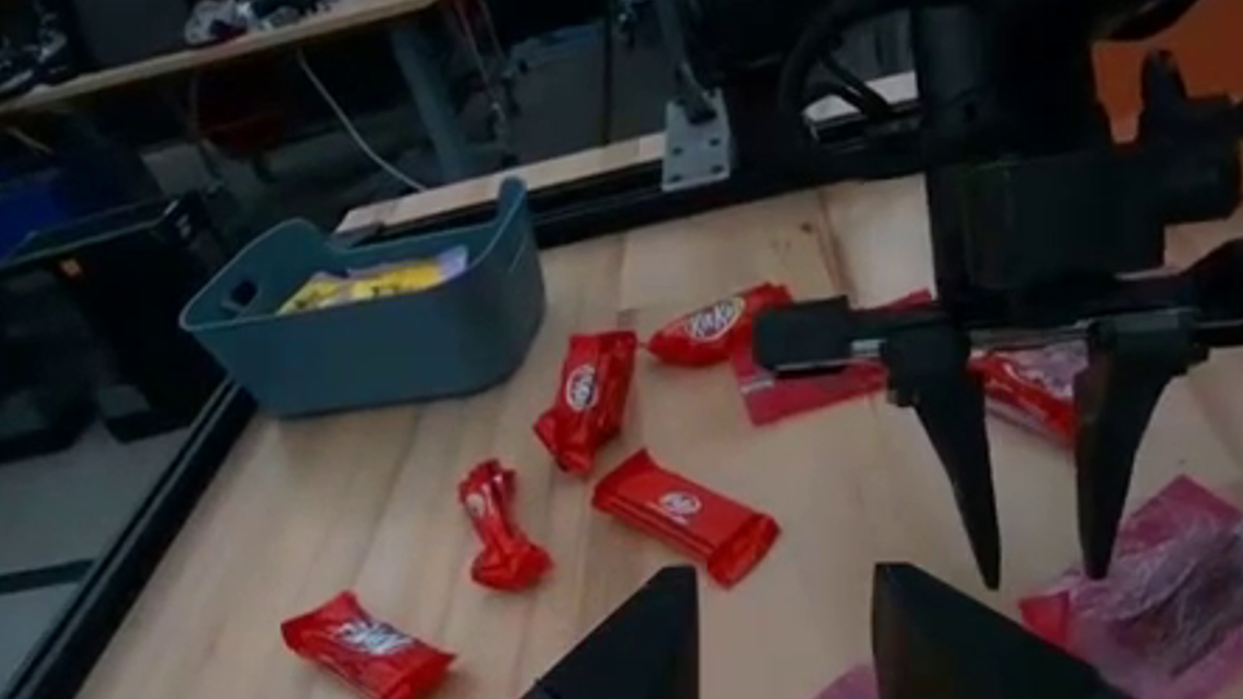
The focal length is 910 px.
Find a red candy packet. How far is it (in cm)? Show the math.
Position in the image: (582, 422)
Edges: (560, 386), (622, 411)
Size in the image = √((622 - 560)² + (411 - 386)²) = 67 px
True size ≈ 3.5 cm
Depth = focal length · true size / size in the image = 910 · 3.5 / 67 = 47.5 cm
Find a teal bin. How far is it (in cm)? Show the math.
Position in the image: (425, 343)
Edges: (201, 341), (541, 277)
Size in the image = √((541 - 201)² + (341 - 277)²) = 346 px
True size ≈ 20.0 cm
Depth = focal length · true size / size in the image = 910 · 20.0 / 346 = 52.6 cm
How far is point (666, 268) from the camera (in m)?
0.606
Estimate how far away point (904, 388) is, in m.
0.290
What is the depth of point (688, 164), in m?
0.675
